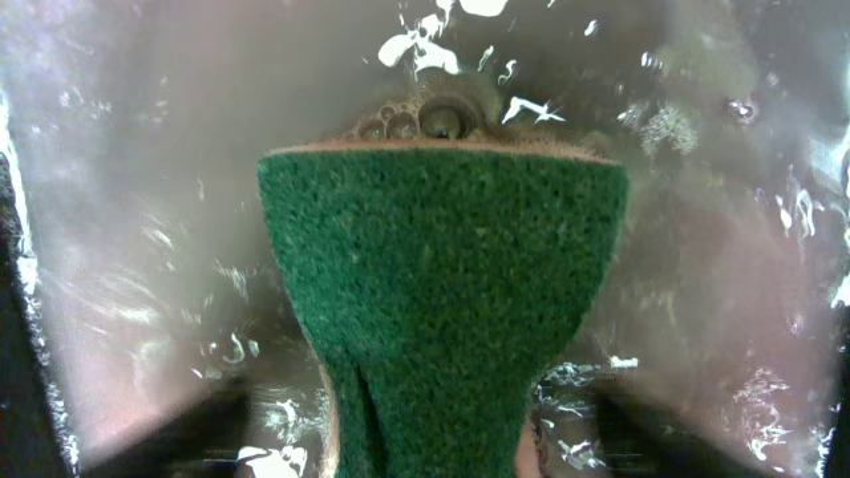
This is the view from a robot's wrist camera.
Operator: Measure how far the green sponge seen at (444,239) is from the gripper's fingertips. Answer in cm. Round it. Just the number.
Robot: 4
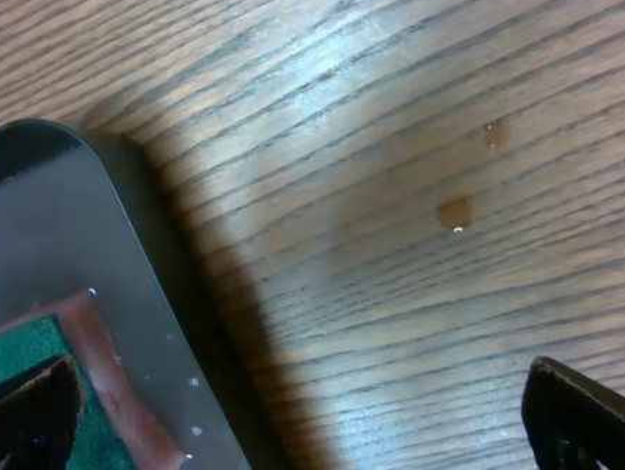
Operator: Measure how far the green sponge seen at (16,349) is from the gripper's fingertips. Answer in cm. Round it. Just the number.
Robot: 17
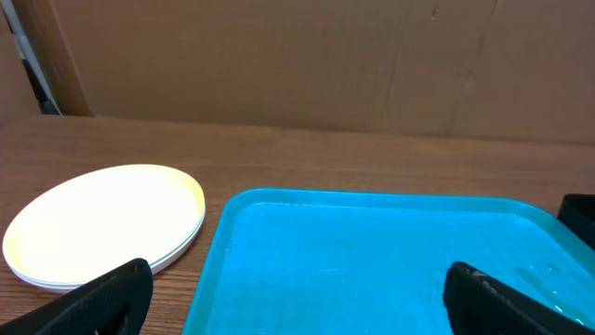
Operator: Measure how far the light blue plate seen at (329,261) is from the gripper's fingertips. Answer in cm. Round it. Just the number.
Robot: 23
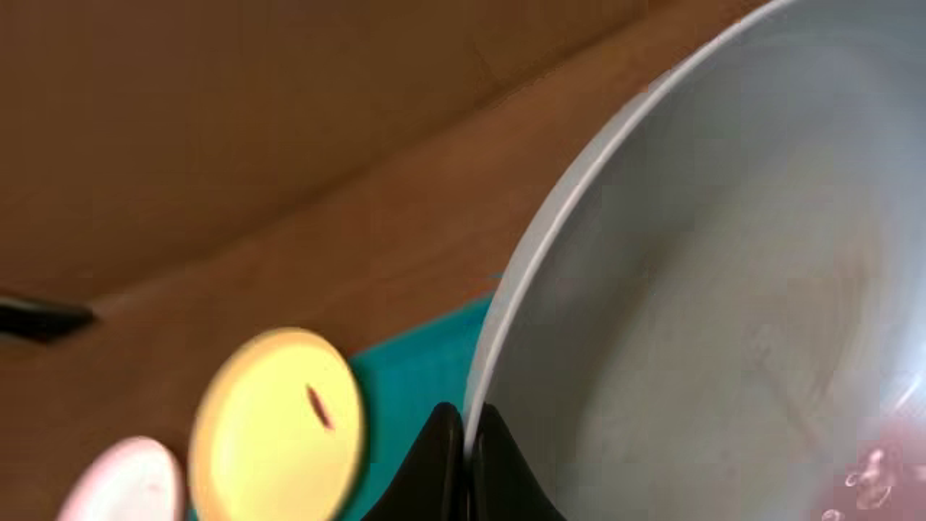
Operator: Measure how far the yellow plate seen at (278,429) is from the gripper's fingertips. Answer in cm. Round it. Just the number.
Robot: 39
